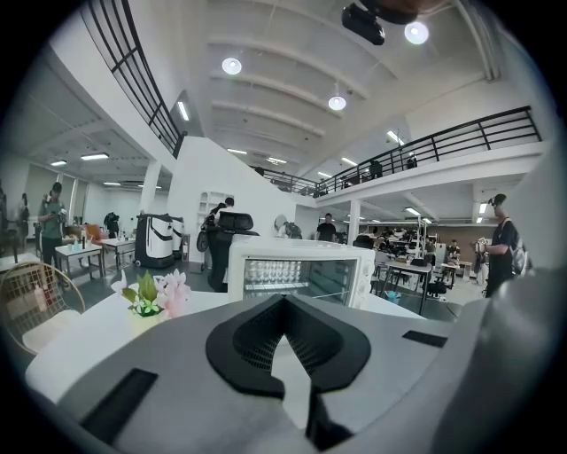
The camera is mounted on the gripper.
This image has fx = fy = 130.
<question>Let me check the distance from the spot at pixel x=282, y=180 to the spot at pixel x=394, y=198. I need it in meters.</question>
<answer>4.982 meters.</answer>
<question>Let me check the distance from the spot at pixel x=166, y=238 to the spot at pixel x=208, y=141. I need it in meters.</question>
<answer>3.226 meters.</answer>
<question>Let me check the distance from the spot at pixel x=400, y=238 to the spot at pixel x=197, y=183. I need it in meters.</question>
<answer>5.738 meters.</answer>
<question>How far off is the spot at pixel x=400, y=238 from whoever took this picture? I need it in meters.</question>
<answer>2.754 meters.</answer>
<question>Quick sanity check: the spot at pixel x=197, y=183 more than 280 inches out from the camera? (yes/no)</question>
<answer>No.</answer>
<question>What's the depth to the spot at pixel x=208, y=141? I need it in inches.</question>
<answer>138.0 inches.</answer>
